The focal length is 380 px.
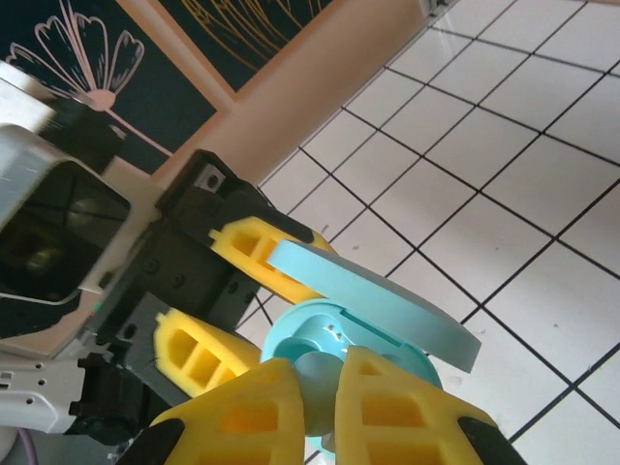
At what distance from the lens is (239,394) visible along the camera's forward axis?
0.234 ft

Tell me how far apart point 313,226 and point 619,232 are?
349mm

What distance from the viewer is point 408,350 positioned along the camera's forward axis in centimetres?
10.9

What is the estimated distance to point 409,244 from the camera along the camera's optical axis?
463 mm

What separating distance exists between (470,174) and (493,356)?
0.22 m

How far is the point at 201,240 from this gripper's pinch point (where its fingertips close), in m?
0.09

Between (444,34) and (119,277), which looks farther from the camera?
(444,34)

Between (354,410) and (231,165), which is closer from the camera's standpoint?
(354,410)

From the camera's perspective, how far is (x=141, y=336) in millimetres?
143

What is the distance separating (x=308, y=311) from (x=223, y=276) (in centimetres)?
7.1

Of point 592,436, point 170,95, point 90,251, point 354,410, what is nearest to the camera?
point 354,410

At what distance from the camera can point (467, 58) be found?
1.857 feet

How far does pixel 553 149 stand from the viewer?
1.405ft

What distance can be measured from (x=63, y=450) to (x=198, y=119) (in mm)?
547

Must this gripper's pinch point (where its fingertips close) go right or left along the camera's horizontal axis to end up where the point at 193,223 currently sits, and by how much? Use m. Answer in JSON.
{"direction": "left", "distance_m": 0.052}

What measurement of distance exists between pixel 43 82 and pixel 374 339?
0.59m

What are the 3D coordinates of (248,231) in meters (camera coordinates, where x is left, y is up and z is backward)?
(0.025, 0.002, -0.157)

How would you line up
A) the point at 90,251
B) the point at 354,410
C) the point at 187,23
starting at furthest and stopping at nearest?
the point at 187,23 > the point at 90,251 > the point at 354,410

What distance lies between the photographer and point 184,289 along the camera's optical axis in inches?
6.74

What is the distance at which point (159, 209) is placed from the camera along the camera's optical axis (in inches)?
6.74

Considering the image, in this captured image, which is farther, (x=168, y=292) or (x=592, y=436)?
(x=592, y=436)

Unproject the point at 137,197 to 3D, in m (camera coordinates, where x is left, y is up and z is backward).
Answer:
(0.073, 0.017, -0.162)

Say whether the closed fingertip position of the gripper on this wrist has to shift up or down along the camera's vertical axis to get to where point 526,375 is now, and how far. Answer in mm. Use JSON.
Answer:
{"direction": "down", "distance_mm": 89}

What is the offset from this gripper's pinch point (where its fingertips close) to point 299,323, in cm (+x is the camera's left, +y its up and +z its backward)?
(0.5, 0.6, -3.2)

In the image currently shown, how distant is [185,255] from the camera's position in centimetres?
16.9

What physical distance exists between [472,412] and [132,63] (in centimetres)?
62.4

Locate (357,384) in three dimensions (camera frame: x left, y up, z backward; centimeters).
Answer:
(-0.9, -2.9, -7.4)
